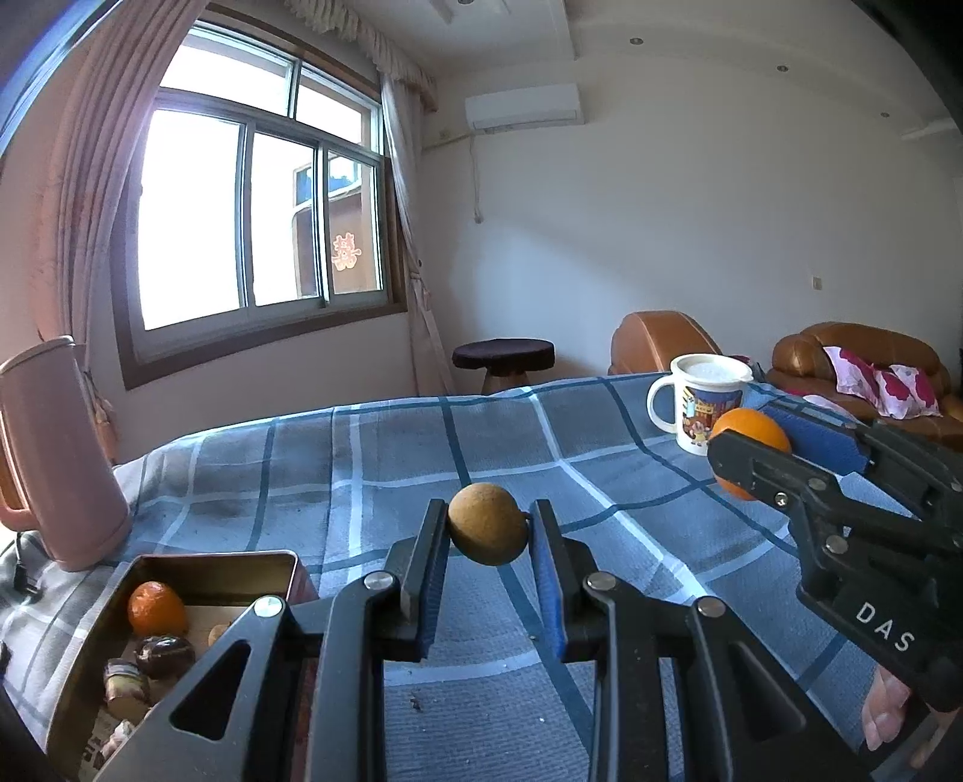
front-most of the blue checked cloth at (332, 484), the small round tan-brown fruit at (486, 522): small round tan-brown fruit
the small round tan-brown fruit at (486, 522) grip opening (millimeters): 22
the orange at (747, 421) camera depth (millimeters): 121
